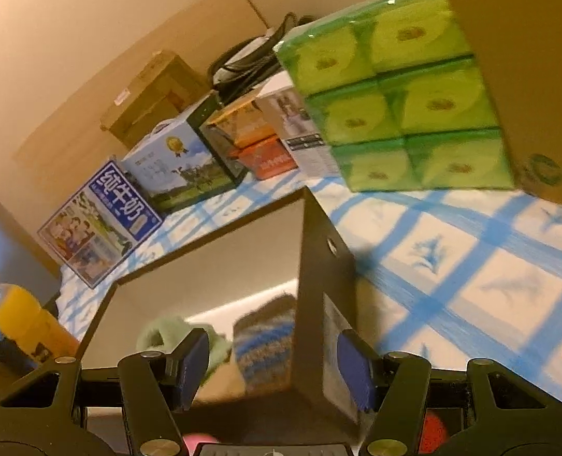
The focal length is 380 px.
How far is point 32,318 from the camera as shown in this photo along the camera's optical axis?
0.535 metres

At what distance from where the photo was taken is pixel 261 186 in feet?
2.676

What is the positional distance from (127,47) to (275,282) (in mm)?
1548

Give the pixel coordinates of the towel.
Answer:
(171, 332)

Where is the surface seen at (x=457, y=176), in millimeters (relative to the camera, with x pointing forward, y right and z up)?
(439, 216, 65)

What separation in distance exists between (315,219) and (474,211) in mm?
187

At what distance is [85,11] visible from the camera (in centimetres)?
142.3

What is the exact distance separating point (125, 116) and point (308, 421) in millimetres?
1456

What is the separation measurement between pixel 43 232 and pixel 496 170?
993 millimetres

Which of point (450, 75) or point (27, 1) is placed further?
point (27, 1)

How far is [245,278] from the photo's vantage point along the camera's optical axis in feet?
1.673

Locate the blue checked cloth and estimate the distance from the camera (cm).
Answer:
[533, 301], 28.4 cm

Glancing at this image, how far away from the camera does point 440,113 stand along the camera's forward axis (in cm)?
40.0

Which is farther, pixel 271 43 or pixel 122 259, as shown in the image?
pixel 271 43

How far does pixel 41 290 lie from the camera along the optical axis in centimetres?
268.6

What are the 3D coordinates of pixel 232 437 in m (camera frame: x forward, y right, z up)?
(0.278, -0.039, -0.168)

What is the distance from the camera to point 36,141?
1464mm

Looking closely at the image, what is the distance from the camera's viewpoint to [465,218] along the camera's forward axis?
16.02 inches

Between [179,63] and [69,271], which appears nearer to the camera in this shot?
[69,271]
